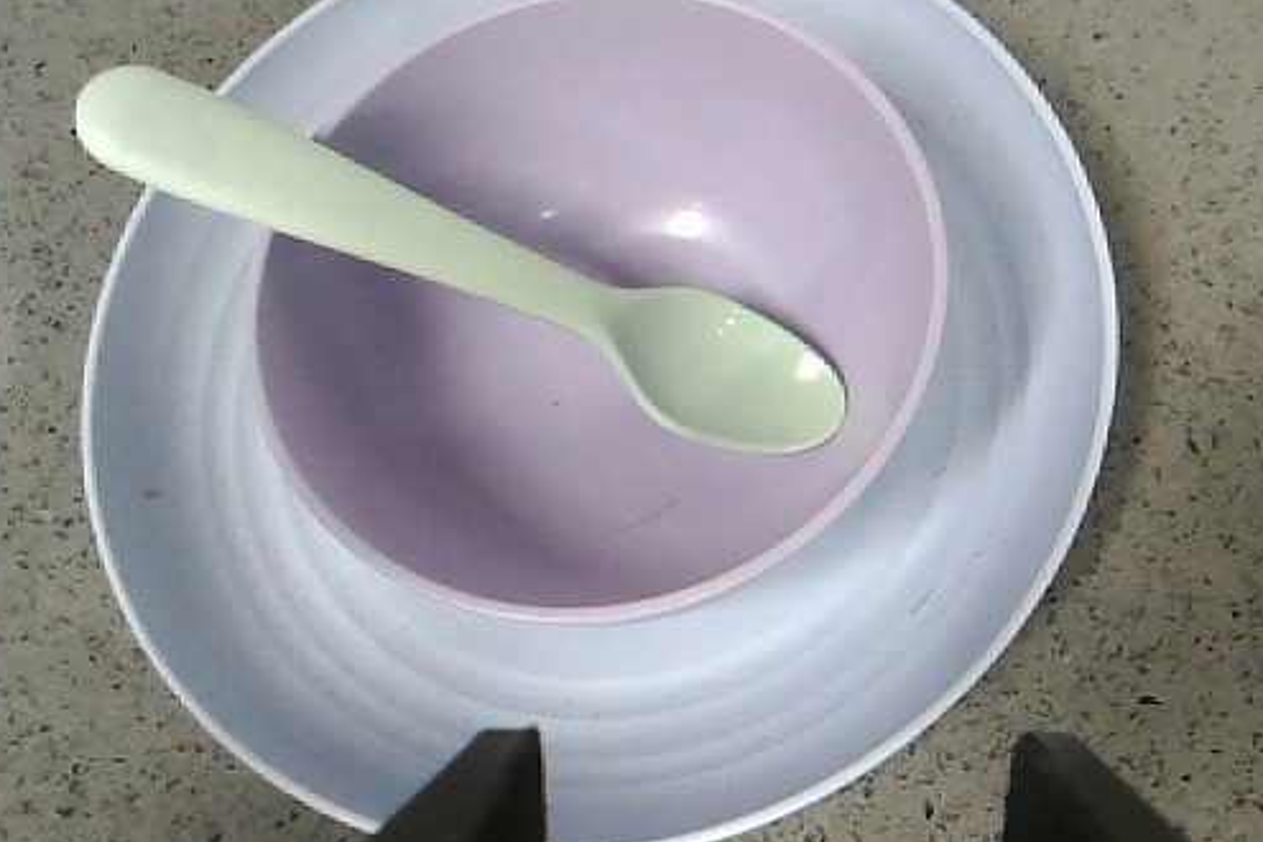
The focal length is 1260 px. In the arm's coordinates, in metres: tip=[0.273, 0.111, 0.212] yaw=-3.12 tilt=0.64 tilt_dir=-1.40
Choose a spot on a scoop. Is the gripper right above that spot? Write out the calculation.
Scoop: at (723, 376)
Where the gripper would land: (845, 838)
Offset right in the picture ≈ -0.026 m
Offset up in the picture ≈ 0.097 m
Picture right, in the arm's axes = (cos(yaw), sin(yaw)) = (cos(-3.12), sin(-3.12)) = (-1.000, -0.022)
Picture up, in the arm's axes = (-sin(yaw), cos(yaw)) = (0.022, -1.000)
Move = offset right · picture right + offset up · picture up = -0.026 · (-1.000, -0.022) + 0.097 · (0.022, -1.000) = (0.028, -0.096) m
Target = tip + move = (0.273, 0.111) + (0.028, -0.096) = (0.301, 0.015) m
Length of the move = √(0.028² + (-0.096)²) = 0.100 m
Lined up (within 0.02 m)? 0.100 ≥ 0.02, so no
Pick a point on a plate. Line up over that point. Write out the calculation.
Plate: at (695, 725)
Where the gripper would land: (845, 838)
Offset right in the picture ≈ -0.029 m
Offset up in the picture ≈ 0.021 m
Picture right, in the arm's axes = (cos(yaw), sin(yaw)) = (cos(-3.12), sin(-3.12)) = (-1.000, -0.022)
Picture up, in the arm's axes = (-sin(yaw), cos(yaw)) = (0.022, -1.000)
Move = offset right · picture right + offset up · picture up = -0.029 · (-1.000, -0.022) + 0.021 · (0.022, -1.000) = (0.029, -0.020) m
Target = tip + move = (0.273, 0.111) + (0.029, -0.020) = (0.302, 0.091) m
Length of the move = √(0.029² + (-0.020)²) = 0.035 m
Lined up already (within 0.02 m)? 0.035 ≥ 0.02, so no
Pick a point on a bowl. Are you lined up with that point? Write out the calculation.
Bowl: at (649, 133)
Where the gripper would land: (845, 838)
Offset right in the picture ≈ -0.044 m
Offset up in the picture ≈ 0.154 m
Picture right, in the arm's axes = (cos(yaw), sin(yaw)) = (cos(-3.12), sin(-3.12)) = (-1.000, -0.022)
Picture up, in the arm's axes = (-sin(yaw), cos(yaw)) = (0.022, -1.000)
Move = offset right · picture right + offset up · picture up = -0.044 · (-1.000, -0.022) + 0.154 · (0.022, -1.000) = (0.047, -0.153) m
Target = tip + move = (0.273, 0.111) + (0.047, -0.153) = (0.320, -0.042) m
Length of the move = √(0.047² + (-0.153)²) = 0.160 m
Lined up (within 0.02 m)? 0.160 ≥ 0.02, so no
